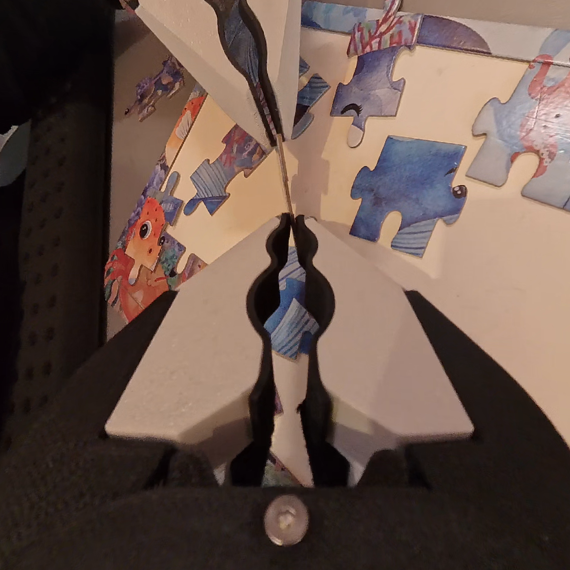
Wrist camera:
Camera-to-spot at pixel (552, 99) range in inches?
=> roughly 5 inches
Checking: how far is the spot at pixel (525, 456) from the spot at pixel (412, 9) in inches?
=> roughly 7 inches
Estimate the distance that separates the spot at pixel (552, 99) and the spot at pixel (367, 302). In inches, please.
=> roughly 4 inches
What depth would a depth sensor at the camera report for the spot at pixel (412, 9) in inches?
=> roughly 6 inches
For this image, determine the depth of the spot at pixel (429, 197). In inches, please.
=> roughly 6 inches
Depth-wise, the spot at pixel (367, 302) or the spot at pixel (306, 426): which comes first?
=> the spot at pixel (367, 302)
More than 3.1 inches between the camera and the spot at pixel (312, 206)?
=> yes
